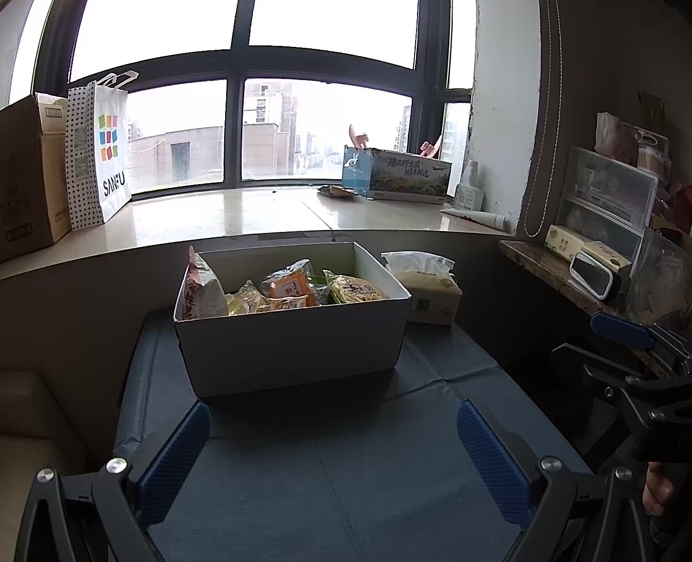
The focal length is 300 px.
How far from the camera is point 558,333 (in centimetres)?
106.3

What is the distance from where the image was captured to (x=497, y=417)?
0.35 metres

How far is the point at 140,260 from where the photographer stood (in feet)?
1.48

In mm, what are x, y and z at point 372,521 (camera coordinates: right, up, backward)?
(28, -228, -218)

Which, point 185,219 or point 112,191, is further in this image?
point 112,191

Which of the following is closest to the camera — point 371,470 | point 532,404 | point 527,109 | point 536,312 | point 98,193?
point 371,470

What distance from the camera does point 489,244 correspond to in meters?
0.73

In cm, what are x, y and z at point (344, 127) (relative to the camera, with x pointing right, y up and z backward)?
(-0.1, 58.9, -104.0)

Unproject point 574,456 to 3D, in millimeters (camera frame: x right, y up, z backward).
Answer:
(326, -231, -274)

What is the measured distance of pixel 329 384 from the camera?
385 millimetres

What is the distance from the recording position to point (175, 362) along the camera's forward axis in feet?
1.26

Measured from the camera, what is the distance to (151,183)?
0.87 meters

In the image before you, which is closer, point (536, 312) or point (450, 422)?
point (450, 422)

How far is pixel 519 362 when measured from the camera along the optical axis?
1.11 metres

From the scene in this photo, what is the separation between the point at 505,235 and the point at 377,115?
2.240 feet

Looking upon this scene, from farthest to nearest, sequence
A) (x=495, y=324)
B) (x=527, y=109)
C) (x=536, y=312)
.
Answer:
(x=536, y=312) → (x=495, y=324) → (x=527, y=109)

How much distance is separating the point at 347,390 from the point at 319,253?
248 mm

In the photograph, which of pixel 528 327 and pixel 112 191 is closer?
pixel 112 191

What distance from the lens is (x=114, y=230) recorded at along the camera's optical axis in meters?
0.53

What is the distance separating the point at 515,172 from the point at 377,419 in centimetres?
77.2

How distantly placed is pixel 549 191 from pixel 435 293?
55.8cm

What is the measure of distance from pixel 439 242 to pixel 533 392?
859mm

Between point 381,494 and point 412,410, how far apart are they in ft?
0.42
